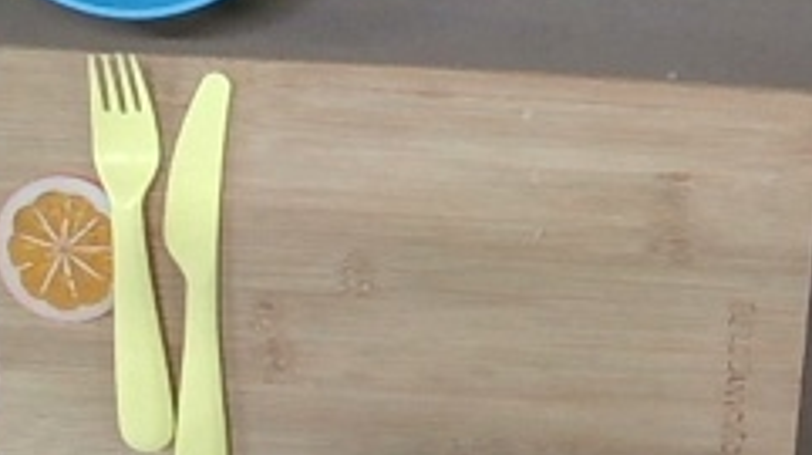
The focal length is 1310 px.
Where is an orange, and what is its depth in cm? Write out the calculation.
Position in the image: (55, 224)
Opposite edges: (55, 176), (55, 318)
Span in the image = 318 - 176 = 142 px
True span ≈ 5.6 cm
Distance = focal length * true span / span in the image = 1310 * 5.6 / 142 = 51.7 cm
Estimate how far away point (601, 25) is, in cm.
50.7
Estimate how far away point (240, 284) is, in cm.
51.4
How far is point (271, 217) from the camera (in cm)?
50.9
